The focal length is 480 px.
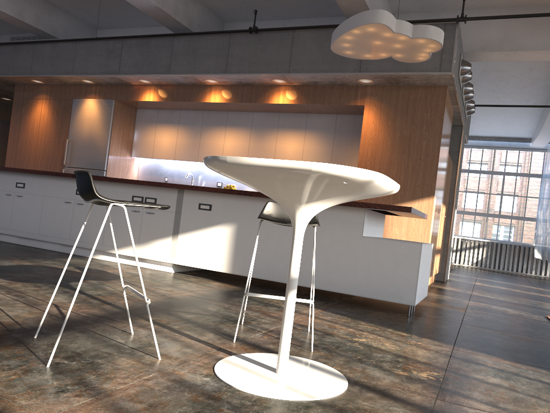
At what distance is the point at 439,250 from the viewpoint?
25.2ft

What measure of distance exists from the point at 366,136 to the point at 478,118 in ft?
23.5

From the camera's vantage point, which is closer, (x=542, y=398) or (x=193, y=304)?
(x=542, y=398)

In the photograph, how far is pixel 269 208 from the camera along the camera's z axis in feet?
10.1

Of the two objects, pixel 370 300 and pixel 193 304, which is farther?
pixel 370 300

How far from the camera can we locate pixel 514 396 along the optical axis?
2.32 meters

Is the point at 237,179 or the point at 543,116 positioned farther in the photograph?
the point at 543,116

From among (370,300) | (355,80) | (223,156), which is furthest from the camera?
(355,80)

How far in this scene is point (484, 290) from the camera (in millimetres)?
7456

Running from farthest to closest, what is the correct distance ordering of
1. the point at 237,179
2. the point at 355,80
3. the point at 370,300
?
the point at 355,80, the point at 370,300, the point at 237,179

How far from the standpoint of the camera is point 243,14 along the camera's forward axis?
7.75 meters

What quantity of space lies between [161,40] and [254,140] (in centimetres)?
210

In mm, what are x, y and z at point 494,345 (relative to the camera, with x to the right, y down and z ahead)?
(1441, 929, 3439)

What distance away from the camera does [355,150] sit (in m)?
7.19

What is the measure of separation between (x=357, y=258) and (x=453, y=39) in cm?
316

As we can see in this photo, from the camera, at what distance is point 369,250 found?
4.34 meters

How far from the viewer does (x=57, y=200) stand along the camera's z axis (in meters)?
5.82

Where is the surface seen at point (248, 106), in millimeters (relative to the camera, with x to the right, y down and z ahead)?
(-734, -1748, 7519)

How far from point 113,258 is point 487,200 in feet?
39.8

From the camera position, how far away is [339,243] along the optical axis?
4.45 meters

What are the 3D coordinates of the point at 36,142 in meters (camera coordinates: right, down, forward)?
(-4.88, -1.41, 8.97)

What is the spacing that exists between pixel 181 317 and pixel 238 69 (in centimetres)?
462

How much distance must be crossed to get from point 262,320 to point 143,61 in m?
5.67
